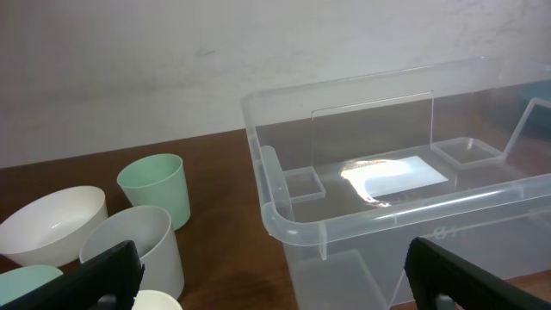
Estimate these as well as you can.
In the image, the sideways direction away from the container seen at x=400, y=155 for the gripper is left.
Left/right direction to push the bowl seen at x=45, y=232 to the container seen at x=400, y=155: right.
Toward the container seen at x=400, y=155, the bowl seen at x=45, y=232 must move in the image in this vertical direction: up.
